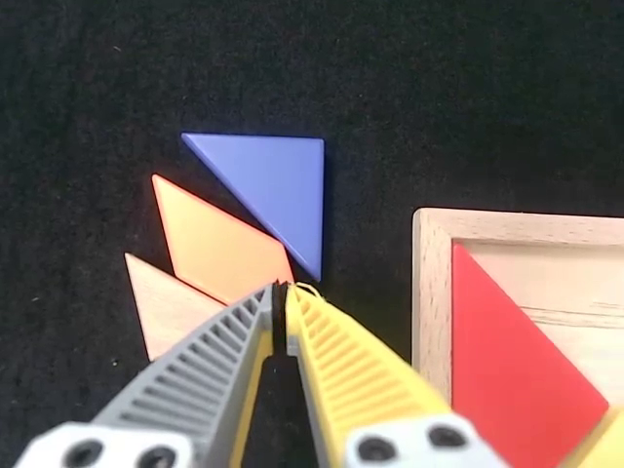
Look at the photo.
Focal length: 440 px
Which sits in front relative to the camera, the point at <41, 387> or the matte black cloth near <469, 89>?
The point at <41, 387>, it seems.
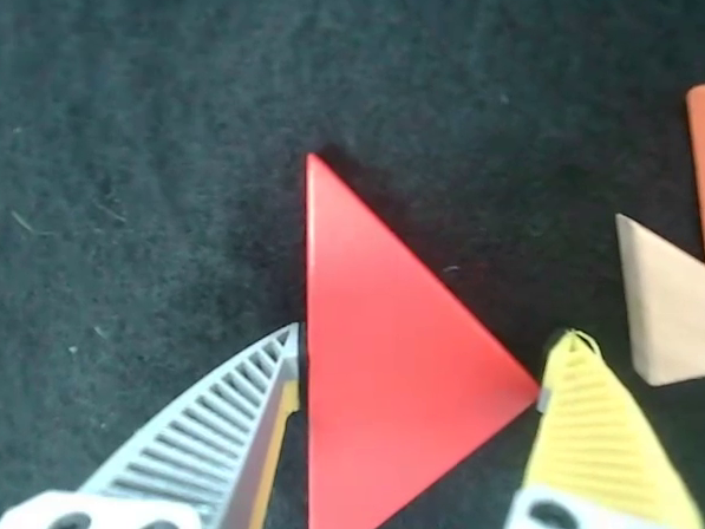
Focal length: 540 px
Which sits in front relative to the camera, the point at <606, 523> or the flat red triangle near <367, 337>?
The point at <606, 523>, it seems.
